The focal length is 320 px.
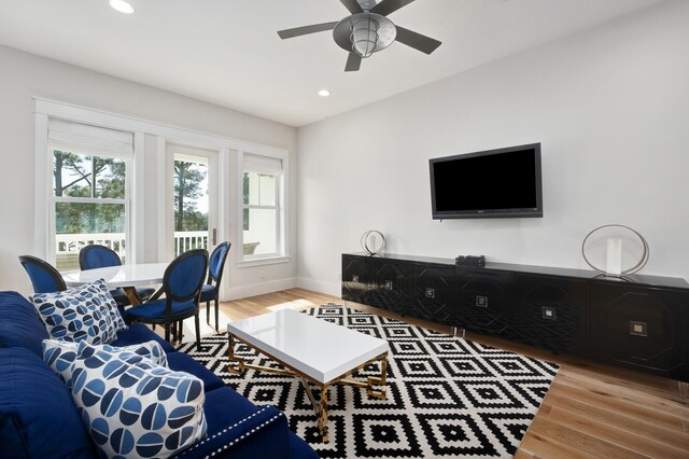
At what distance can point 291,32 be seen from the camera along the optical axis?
2199mm

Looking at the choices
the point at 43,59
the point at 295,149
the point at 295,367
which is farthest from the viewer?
the point at 295,149

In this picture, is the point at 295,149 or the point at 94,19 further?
the point at 295,149

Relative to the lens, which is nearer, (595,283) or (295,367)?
(295,367)

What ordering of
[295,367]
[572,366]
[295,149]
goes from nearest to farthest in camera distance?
[295,367], [572,366], [295,149]

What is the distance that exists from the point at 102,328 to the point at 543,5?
3.85 m

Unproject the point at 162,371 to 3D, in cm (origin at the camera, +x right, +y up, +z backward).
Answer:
(-53, -41, -91)

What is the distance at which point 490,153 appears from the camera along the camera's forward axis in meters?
3.22

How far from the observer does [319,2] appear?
8.15 feet

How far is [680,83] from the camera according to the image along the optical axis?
2465 mm

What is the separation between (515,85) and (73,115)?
4.68 meters

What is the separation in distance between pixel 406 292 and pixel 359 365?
190 centimetres

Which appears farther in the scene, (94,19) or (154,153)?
(154,153)

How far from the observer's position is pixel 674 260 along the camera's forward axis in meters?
2.48

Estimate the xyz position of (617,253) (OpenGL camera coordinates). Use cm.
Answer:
(221, -20, -256)

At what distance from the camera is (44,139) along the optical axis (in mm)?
3242

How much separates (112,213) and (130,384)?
3709mm

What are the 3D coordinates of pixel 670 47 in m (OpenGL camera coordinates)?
(2.58, 1.44, -2.51)

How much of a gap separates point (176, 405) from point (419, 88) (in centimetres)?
416

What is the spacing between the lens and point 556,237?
9.91 ft

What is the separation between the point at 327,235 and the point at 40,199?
3.47 metres

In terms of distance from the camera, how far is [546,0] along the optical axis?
246 cm

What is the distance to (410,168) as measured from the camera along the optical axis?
413 centimetres
